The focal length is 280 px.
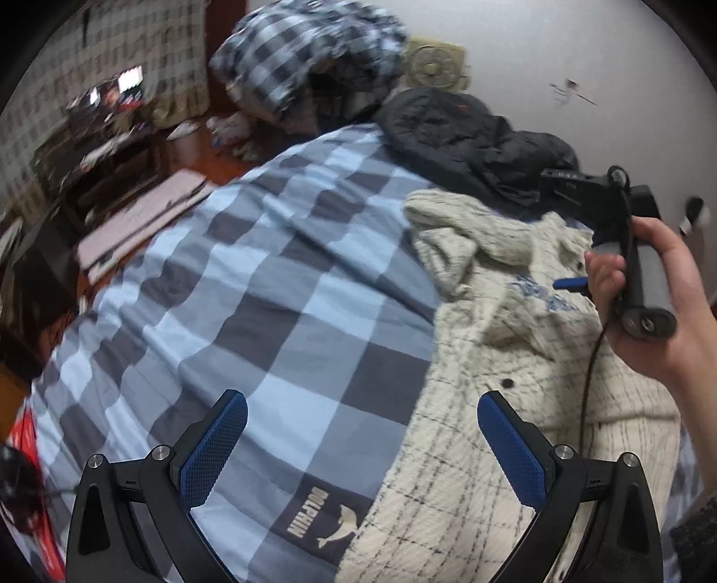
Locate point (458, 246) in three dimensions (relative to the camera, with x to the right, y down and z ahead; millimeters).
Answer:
(121, -81, 337)

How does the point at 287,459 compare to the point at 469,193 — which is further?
the point at 469,193

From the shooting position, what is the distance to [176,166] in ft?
4.604

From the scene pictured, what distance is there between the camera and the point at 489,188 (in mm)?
499

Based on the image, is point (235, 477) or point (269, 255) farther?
point (269, 255)

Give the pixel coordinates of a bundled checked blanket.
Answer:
(309,54)

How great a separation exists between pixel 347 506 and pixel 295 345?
0.172 m

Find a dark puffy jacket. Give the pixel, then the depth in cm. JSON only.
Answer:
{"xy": [470, 139], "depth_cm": 57.1}

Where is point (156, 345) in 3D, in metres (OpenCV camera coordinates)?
(-0.244, 0.041, 0.257)

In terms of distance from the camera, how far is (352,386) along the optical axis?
27.0 centimetres

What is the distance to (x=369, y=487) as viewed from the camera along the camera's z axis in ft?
0.690

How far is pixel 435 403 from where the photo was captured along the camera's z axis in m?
0.238

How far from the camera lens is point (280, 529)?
0.577ft

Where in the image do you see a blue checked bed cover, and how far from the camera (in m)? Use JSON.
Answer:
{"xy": [251, 287], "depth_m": 0.326}

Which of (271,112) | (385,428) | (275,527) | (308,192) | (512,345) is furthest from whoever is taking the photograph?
(271,112)

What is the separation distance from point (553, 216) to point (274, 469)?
65.1 cm

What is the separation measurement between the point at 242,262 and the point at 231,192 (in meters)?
0.219

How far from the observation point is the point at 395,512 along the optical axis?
0.184 m

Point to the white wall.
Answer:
[582, 67]

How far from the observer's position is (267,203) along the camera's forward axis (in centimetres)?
42.7

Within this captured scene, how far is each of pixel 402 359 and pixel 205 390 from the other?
0.682ft
